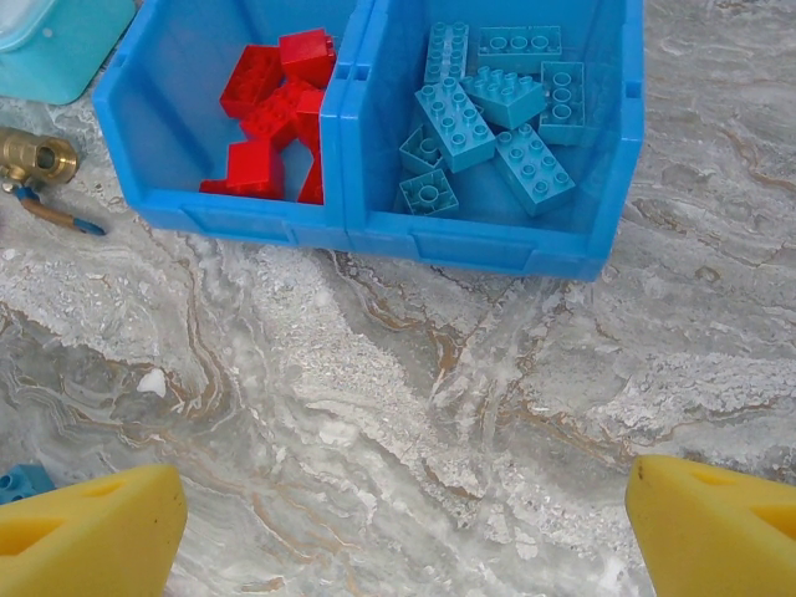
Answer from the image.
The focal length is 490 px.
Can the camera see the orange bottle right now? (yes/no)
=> No.
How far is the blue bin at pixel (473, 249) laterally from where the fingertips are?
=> Best guess: 1.7 inches to the right.
